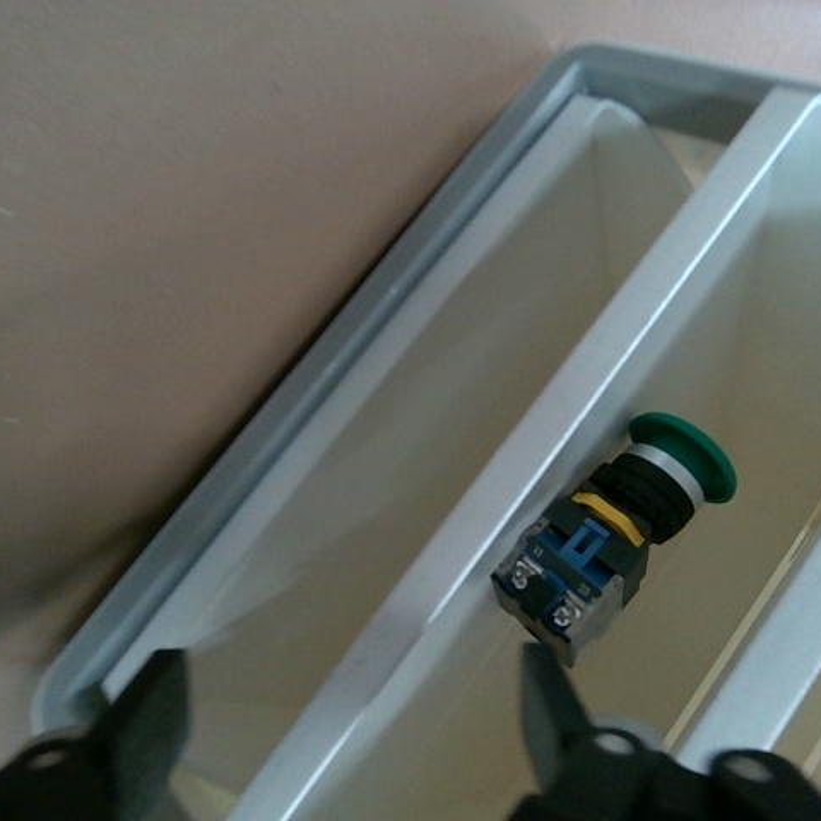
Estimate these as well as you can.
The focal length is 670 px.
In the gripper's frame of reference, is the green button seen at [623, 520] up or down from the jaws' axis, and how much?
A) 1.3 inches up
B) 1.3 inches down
A) 1.3 inches up
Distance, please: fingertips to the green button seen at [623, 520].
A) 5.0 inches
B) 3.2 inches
B) 3.2 inches
